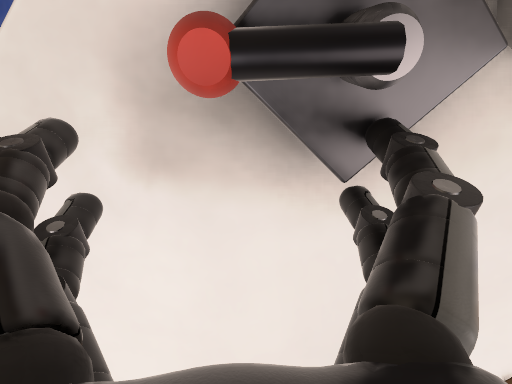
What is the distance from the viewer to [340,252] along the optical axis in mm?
212

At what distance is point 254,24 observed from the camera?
0.113m

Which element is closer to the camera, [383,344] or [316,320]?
[383,344]

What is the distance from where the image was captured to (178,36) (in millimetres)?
86

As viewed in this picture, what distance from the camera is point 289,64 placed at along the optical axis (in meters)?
0.089

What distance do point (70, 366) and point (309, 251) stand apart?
183mm

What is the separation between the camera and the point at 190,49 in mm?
85

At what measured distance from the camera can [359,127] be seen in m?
0.134

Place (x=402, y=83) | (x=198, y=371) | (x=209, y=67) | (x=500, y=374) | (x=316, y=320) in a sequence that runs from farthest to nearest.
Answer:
(x=500, y=374) > (x=316, y=320) > (x=402, y=83) > (x=209, y=67) > (x=198, y=371)

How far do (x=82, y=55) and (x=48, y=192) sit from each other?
0.090m

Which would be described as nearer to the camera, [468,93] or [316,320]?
[468,93]

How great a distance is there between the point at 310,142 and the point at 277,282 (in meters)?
0.129

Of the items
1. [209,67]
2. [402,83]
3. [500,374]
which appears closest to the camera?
[209,67]

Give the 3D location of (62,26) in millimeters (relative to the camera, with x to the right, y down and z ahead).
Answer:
(-96, -82, 141)

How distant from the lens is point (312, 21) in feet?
0.372

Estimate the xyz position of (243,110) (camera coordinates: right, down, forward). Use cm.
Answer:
(-0.7, -4.7, 16.3)

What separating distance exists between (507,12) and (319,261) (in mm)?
177

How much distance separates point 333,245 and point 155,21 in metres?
0.177

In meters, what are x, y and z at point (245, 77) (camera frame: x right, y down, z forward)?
(-0.003, -0.037, 0.092)

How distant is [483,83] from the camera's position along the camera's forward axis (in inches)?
6.32

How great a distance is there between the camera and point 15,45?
0.144 m

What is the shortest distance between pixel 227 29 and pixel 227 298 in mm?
197
